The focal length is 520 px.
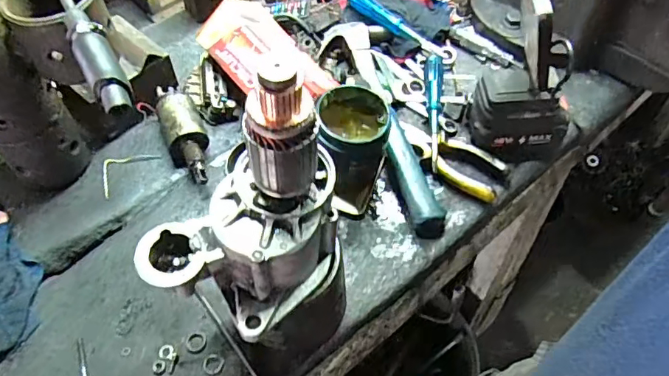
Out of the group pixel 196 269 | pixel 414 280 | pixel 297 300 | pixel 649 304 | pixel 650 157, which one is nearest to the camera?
pixel 649 304

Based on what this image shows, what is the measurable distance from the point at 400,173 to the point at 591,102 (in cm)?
30.8

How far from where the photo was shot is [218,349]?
1.803ft

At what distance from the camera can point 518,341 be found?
1.386m

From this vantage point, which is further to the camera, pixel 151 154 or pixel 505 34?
pixel 505 34

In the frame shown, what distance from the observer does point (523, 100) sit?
60.4 centimetres

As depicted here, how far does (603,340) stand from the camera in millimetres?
282

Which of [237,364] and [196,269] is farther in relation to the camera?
[237,364]

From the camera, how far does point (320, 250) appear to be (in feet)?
1.546

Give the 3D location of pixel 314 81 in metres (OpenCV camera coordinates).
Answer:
(-0.025, -0.134, 0.650)

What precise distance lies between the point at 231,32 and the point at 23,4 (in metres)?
0.238

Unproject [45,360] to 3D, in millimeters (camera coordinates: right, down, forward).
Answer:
(-301, 179, 543)

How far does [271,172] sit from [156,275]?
11.9cm

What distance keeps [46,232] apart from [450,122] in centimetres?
52.4

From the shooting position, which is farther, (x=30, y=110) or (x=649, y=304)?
(x=30, y=110)

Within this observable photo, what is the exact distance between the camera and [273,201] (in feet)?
1.320

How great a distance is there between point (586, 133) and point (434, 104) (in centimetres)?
21.9

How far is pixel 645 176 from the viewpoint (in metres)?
1.343

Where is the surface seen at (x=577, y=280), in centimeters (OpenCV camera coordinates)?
(66.5, 25.3, 141.3)

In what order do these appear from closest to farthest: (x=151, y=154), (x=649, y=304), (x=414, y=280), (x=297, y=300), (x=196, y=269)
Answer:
1. (x=649, y=304)
2. (x=196, y=269)
3. (x=297, y=300)
4. (x=414, y=280)
5. (x=151, y=154)

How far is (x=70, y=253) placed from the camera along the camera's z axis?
24.33 inches

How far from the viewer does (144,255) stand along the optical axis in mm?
402
